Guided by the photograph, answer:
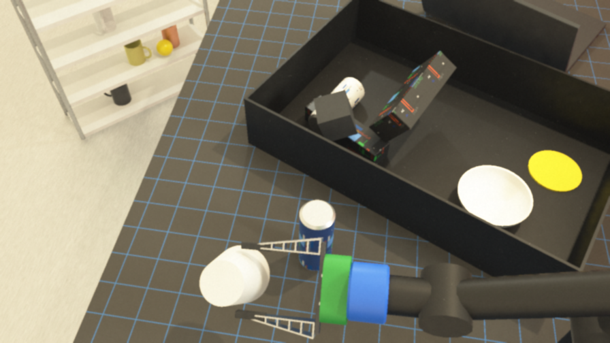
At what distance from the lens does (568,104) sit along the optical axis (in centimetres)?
105.2

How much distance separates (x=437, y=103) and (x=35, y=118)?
184.3 cm

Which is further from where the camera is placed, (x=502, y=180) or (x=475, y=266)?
(x=502, y=180)

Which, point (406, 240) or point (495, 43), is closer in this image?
point (406, 240)

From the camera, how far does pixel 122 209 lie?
2.02 meters

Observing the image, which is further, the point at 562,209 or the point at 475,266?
the point at 562,209

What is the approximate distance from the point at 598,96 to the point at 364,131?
435 millimetres

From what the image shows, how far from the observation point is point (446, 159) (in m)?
1.03

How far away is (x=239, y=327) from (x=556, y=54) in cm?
82.3

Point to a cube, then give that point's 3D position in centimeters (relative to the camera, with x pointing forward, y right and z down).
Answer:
(335, 116), at (94.2, 5.3, -9.6)

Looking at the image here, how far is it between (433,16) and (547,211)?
0.57 m

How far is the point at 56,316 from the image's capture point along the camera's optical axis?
1.76 m

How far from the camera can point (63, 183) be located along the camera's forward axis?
6.872 feet

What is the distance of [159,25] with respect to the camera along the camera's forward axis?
211.5cm

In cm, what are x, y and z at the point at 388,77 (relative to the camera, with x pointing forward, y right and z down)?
(117.2, 18.0, -20.2)

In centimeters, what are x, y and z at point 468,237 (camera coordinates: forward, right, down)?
(85.4, 25.8, 10.4)

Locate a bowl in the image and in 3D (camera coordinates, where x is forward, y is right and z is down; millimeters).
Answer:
[495,195], at (978, 343, 44)

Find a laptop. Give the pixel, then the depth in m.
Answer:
(523, 26), 1.086 m

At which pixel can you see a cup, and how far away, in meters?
[235, 277], 0.652 meters

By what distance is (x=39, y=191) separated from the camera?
2.07 m

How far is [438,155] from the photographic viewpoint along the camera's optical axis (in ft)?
3.41
